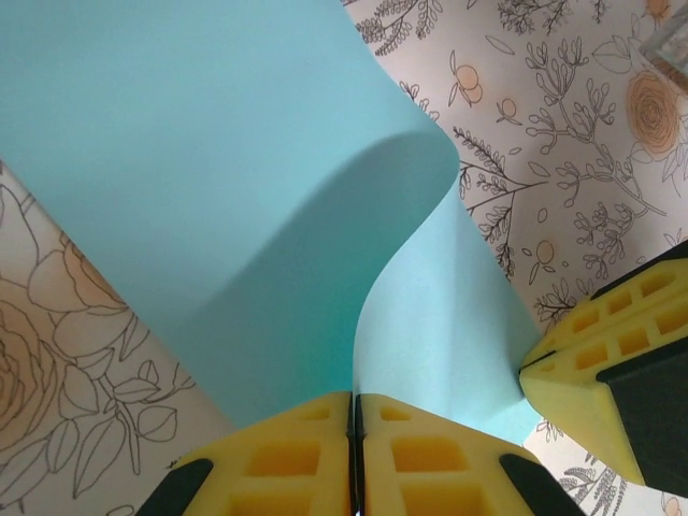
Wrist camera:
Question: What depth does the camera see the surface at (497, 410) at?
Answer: 143 millimeters

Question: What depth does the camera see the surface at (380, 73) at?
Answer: 130 millimeters

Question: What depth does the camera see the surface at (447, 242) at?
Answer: 137 millimeters

